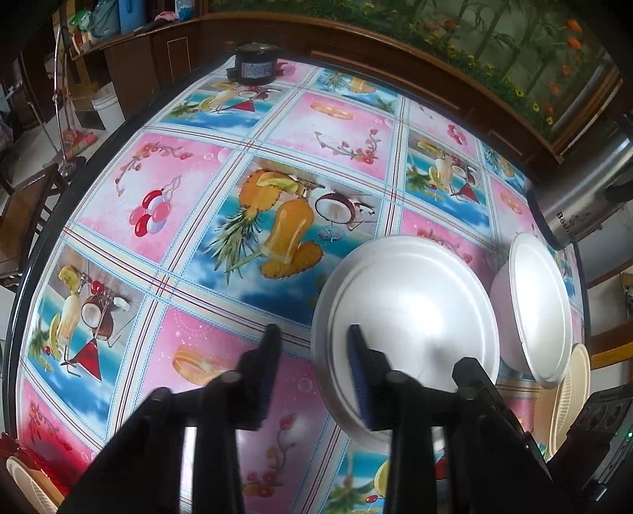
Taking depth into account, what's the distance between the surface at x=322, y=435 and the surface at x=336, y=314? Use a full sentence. The distance separating the surface at x=322, y=435 and the surface at x=336, y=314 is roughly 3.4 inches.
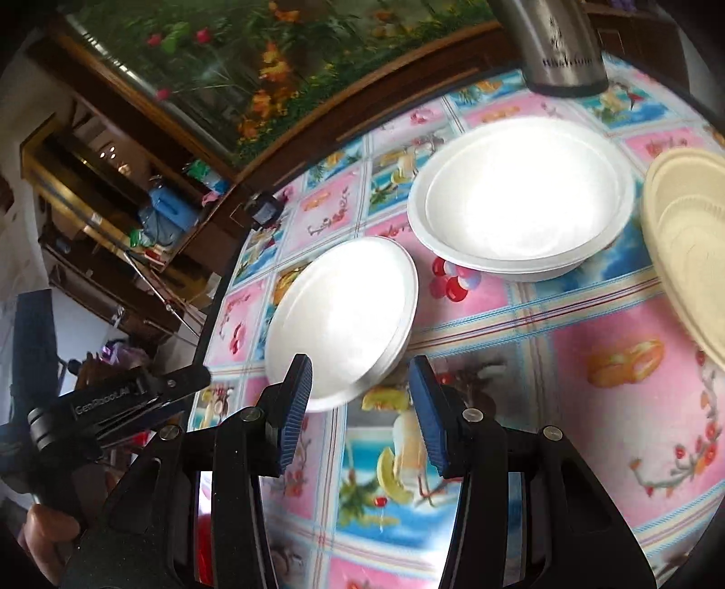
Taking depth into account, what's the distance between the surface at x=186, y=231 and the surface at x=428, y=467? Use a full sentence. The distance separating the surface at x=186, y=231 and the surface at x=428, y=467 is roughly 69.0 inches.
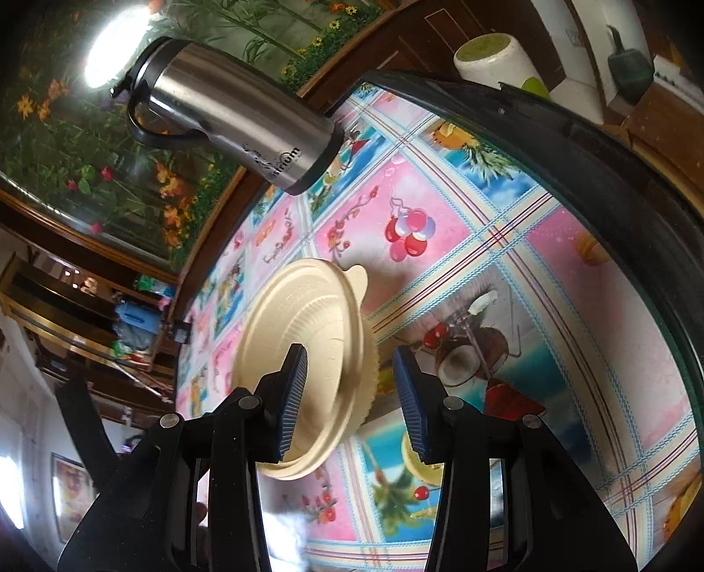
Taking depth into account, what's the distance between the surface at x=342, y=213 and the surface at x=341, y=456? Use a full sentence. The distance separating the surface at x=342, y=213 and the surface at x=341, y=456 is roughly 8.3 inches.
